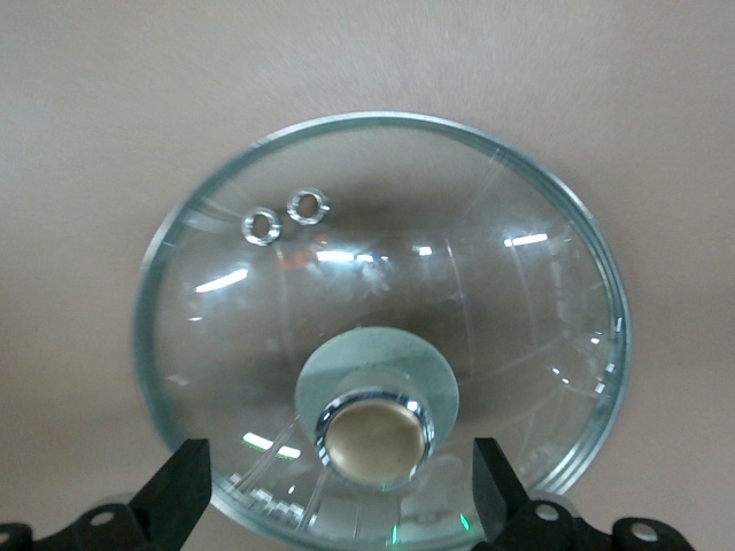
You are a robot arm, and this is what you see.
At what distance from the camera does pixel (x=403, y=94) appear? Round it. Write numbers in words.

Eighteen centimetres.

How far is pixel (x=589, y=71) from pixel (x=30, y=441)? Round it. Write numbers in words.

Thirty-three centimetres.

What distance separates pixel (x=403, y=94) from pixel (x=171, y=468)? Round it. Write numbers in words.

Sixteen centimetres.

